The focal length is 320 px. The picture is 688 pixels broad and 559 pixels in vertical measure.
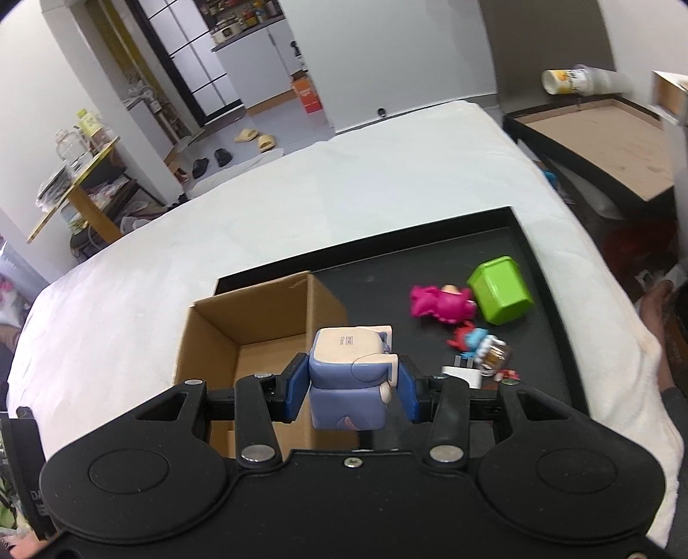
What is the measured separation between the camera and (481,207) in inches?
14.97

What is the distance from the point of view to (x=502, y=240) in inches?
13.27

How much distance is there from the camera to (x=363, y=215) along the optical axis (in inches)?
17.61

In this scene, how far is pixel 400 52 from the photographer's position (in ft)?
3.841

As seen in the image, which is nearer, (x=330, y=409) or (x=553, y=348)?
(x=330, y=409)

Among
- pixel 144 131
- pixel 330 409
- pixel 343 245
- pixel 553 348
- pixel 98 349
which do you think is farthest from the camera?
pixel 144 131

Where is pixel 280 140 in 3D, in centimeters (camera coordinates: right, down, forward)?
(-43.4, -87.3, 176.4)

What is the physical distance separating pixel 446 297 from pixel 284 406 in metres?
0.227

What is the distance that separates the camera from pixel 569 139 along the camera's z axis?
439 mm

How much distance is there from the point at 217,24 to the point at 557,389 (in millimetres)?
3122

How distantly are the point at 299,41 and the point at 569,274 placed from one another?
1.452 metres

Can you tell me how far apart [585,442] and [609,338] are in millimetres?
263

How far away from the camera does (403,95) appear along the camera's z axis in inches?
53.09

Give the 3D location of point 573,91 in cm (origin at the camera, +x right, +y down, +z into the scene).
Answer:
(48.3, -42.4, 47.9)

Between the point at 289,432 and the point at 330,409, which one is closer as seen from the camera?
the point at 330,409

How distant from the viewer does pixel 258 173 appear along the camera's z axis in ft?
2.112

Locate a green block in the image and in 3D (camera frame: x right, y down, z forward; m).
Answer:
(501, 295), at (0.130, 0.008, 0.259)

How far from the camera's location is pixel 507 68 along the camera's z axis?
0.521 m

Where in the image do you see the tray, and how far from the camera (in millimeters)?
(546, 301), 268 millimeters
